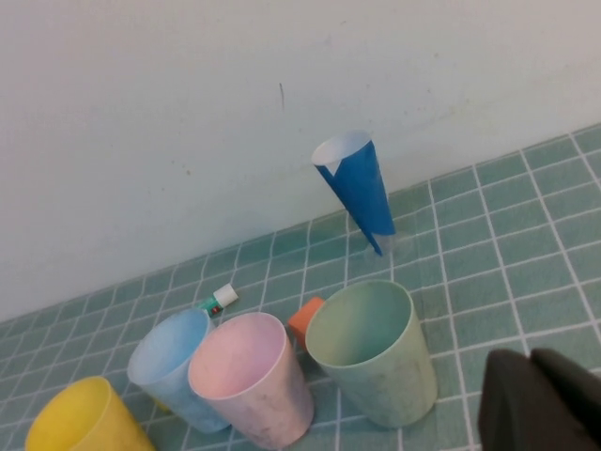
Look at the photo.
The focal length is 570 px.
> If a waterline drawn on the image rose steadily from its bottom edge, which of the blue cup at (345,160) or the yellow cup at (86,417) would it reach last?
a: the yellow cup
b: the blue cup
b
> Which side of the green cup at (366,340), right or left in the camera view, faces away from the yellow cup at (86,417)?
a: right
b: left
a
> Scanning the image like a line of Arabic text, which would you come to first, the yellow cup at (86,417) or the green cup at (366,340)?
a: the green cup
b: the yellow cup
a
